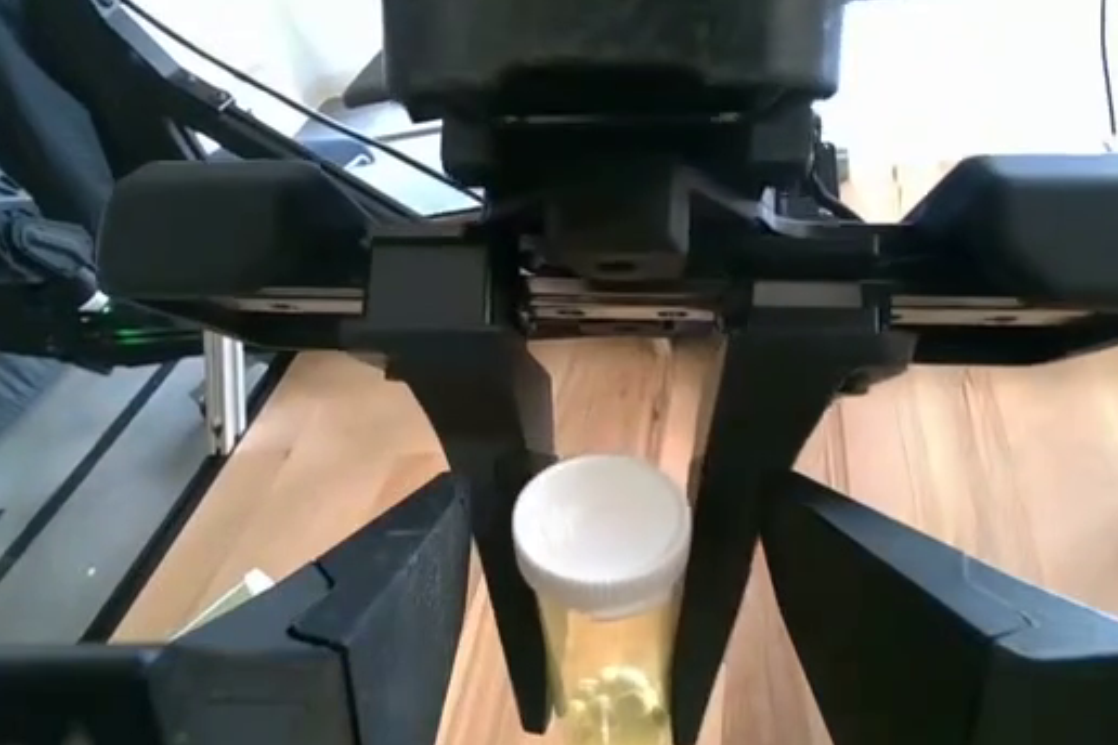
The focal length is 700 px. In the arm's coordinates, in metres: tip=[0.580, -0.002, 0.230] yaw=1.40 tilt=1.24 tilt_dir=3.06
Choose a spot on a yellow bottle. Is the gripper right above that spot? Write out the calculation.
Yellow bottle: pixel (601, 605)
Where the gripper would land: (628, 495)
Offset right in the image ≈ -0.005 m
Offset up in the image ≈ -0.017 m
Image right, in the arm's axes = (cos(yaw), sin(yaw)) = (cos(1.40), sin(1.40)) = (0.170, 0.985)
Image up, in the arm's axes = (-sin(yaw), cos(yaw)) = (-0.985, 0.170)
Move = offset right × image right + offset up × image up = -0.005 × (0.170, 0.985) + (-0.017) × (-0.985, 0.170) = (0.016, -0.008) m
New position = tip + move = (0.580, -0.002) + (0.016, -0.008) = (0.596, -0.010) m
Length of the move = √(0.016² + (-0.008)²) = 0.018 m
Lined up (within 0.02 m)? 0.018 < 0.02, so yes
